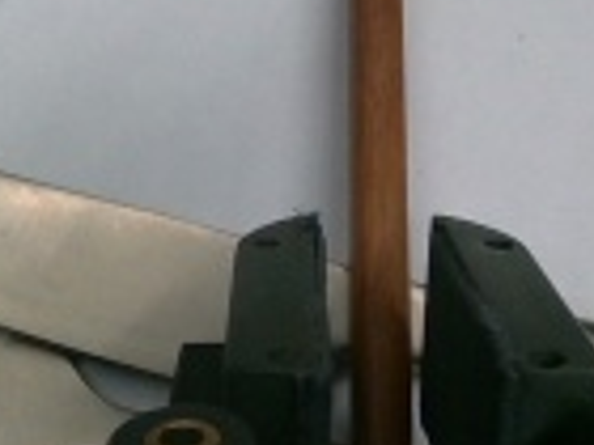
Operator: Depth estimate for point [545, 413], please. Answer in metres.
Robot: 0.073
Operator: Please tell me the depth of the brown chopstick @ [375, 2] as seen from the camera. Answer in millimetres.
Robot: 140
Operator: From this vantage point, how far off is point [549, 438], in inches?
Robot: 2.9
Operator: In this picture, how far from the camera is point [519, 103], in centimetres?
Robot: 14.3
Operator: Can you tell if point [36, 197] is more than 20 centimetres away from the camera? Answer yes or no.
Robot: No
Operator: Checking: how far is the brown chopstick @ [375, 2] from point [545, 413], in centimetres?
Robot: 8.3
